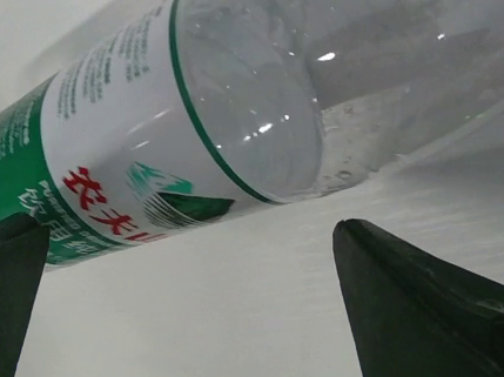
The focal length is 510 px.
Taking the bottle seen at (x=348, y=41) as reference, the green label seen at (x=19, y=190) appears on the left side in the photo.
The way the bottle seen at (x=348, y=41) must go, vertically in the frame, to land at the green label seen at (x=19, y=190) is down.
